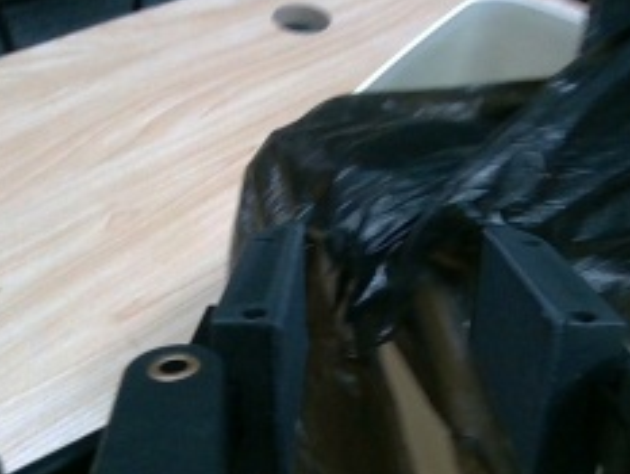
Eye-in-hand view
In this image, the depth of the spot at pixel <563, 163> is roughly 14 centimetres.
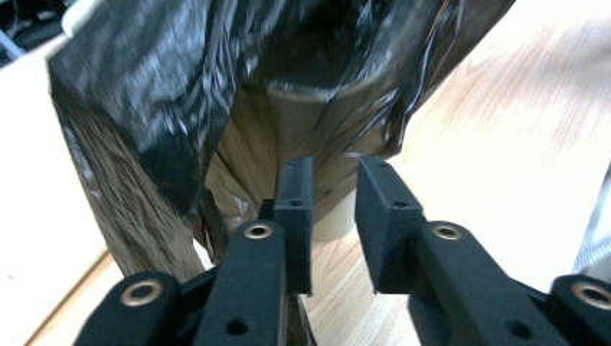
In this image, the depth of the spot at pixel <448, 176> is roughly 24 centimetres.
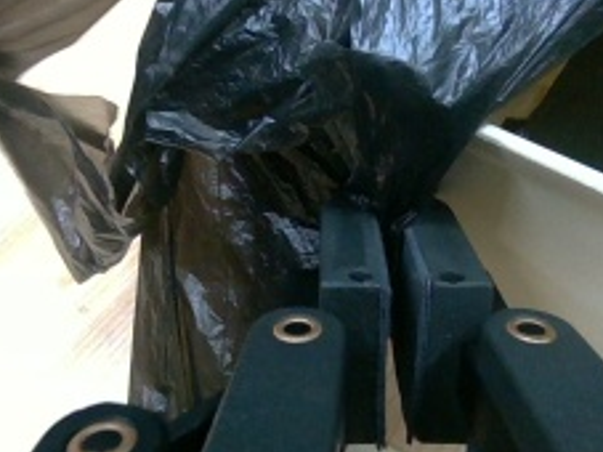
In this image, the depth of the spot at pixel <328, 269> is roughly 8 centimetres.
